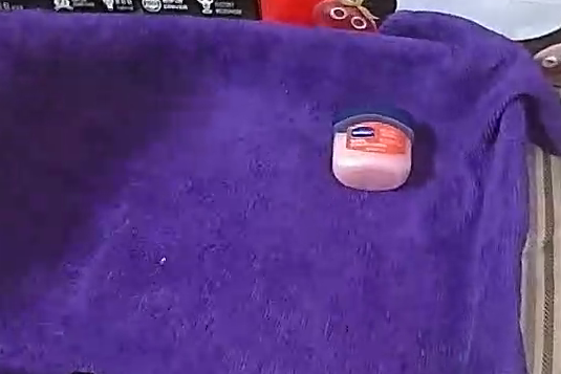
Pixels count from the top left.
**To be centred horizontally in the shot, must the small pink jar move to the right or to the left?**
left

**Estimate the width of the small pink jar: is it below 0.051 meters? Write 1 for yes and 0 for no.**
1

